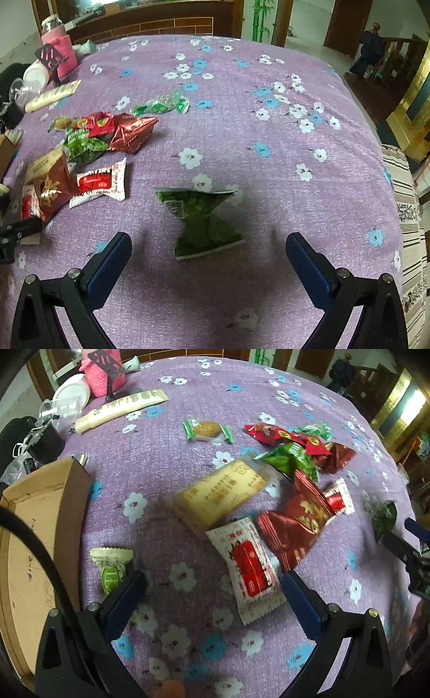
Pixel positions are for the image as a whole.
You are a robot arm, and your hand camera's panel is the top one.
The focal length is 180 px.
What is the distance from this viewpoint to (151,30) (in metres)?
0.739

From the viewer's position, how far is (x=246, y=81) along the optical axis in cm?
25.4

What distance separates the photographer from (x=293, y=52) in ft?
1.150

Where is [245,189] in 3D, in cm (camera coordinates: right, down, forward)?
(2.7, 1.3, 16.1)

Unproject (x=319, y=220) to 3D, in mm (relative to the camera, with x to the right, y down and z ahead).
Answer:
(96, 41, 145)

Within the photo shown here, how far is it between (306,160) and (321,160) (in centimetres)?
2.2

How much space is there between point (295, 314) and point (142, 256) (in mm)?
130

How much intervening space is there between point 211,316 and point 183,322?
21 millimetres

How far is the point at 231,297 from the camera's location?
0.112 metres

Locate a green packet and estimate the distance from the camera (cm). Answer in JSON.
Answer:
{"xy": [201, 217], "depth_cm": 11.0}

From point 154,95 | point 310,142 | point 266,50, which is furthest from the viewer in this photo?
point 266,50

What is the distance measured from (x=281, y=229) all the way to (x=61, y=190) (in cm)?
19.9

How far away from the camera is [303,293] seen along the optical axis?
11.1 cm

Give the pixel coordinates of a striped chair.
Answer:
[408, 217]

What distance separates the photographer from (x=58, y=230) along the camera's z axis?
12.6 centimetres

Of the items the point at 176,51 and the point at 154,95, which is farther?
the point at 176,51

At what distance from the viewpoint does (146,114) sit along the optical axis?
0.208 m

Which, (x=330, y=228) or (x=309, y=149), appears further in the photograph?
(x=309, y=149)

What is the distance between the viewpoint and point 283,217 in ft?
0.483
